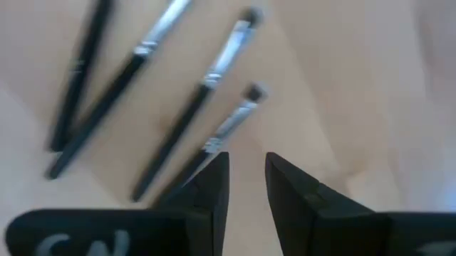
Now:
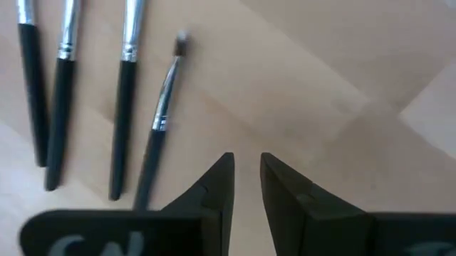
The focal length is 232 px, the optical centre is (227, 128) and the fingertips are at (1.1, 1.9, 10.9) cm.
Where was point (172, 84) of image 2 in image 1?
[242, 120]
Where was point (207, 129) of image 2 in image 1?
[246, 162]
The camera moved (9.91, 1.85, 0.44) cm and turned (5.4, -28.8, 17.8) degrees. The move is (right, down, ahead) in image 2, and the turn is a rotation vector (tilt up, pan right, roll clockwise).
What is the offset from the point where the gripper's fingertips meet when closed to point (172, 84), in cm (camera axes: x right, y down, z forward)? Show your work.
Match in image 1: (242, 120)
Lens distortion: small
With the camera's turn undone = (242, 120) rotated by (-5.4, 28.8, -17.8) degrees = (372, 117)
Disparity in x = 372 - 172 = 200 px
Pixels from centre = 372 - 227 = 145 px
Depth = (focal length * move right - pixels from centre * move ahead) / disparity = (232 * 9.91 - 145 * 0.44) / 200 = (2299.12 - 63.8) / 200 = 2235.32 / 200 = 11.2 cm
Right of the camera = (x - centre x) * depth / focal length = (172 - 227) * 11.2 / 232 = -2.7 cm
Down from the camera = (y - centre y) * depth / focal length = (84 - 128) * 11.2 / 232 = -2.1 cm
Offset = (right, down, depth) - fingertips = (-2.7, -2.1, 11.2) - (1.1, 1.9, 10.9) = (-3.8, -4.0, 0.3) cm
Between the fingers? no
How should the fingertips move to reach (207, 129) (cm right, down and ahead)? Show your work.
Match in image 1: (246, 162)
Lens distortion: small
With the camera's turn undone = (246, 162) rotated by (-5.4, 28.8, -17.8) degrees = (397, 164)
Disparity in x = 397 - 207 = 190 px
Pixels from centre = 397 - 227 = 170 px
Depth = (focal length * move right - pixels from centre * move ahead) / disparity = (232 * 9.91 - 170 * 0.44) / 190 = (2299.12 - 74.8) / 190 = 2224.32 / 190 = 11.7 cm
Right of the camera = (x - centre x) * depth / focal length = (207 - 227) * 11.7 / 232 = -1.0 cm
Down from the camera = (y - centre y) * depth / focal length = (129 - 128) * 11.7 / 232 = 0.1 cm
Offset = (right, down, depth) - fingertips = (-1.0, 0.1, 11.7) - (1.1, 1.9, 10.9) = (-2.1, -1.8, 0.8) cm
Between the fingers? maybe
